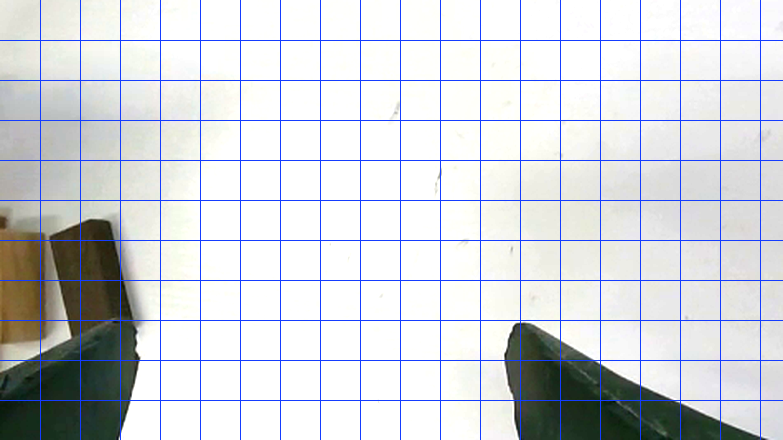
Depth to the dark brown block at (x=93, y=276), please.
32.5 cm
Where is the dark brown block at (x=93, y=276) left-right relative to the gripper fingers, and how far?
Left: 12.1 cm
